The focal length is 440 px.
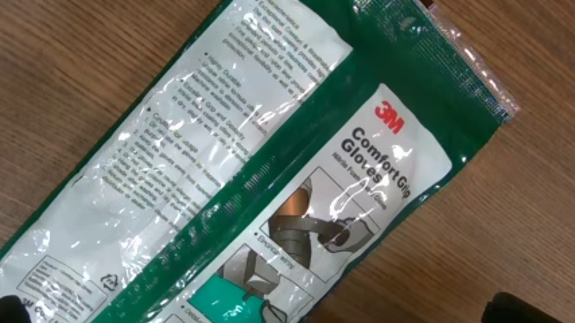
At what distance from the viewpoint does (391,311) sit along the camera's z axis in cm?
24.4

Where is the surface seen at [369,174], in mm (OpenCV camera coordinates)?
(37, 6, 203)

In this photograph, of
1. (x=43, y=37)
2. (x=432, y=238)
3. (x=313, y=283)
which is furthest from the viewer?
(x=432, y=238)

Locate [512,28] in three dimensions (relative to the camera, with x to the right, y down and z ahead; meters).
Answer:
(0.112, -0.066, 0.225)

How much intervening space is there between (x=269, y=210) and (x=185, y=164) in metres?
0.043

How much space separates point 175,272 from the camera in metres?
0.195

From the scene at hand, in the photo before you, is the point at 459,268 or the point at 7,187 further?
the point at 459,268

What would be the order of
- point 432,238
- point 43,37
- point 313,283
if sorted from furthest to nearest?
point 432,238
point 313,283
point 43,37

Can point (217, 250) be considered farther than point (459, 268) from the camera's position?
No

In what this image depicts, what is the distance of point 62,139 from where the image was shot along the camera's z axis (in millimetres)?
190

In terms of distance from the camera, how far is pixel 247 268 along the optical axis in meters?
0.199

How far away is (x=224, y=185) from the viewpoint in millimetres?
192

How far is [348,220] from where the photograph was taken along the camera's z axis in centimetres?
20.6

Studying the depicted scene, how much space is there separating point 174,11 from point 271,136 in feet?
0.229

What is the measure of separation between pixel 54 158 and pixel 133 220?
0.046m

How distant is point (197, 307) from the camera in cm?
19.8

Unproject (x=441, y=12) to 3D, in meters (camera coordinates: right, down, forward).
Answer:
(0.074, -0.072, 0.216)

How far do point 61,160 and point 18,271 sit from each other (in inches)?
2.05

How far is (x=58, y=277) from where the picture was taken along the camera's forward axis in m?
0.188

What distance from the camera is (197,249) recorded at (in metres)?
0.194

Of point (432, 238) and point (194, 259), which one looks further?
point (432, 238)

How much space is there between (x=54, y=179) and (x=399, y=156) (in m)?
0.159
